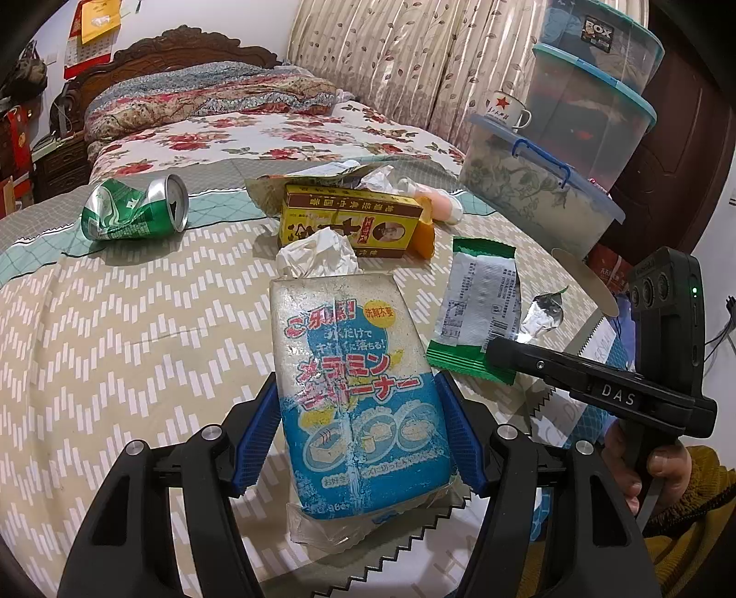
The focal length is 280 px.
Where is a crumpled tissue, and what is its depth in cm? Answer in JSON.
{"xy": [320, 253], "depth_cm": 17.2}
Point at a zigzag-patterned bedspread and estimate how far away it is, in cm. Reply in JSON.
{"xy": [138, 331], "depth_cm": 14.2}
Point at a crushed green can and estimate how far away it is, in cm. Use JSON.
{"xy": [134, 209], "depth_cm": 16.7}
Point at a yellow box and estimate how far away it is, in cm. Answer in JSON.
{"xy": [350, 221], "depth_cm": 22.7}
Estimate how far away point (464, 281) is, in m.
0.177
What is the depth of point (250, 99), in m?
1.032
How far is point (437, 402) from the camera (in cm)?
10.3
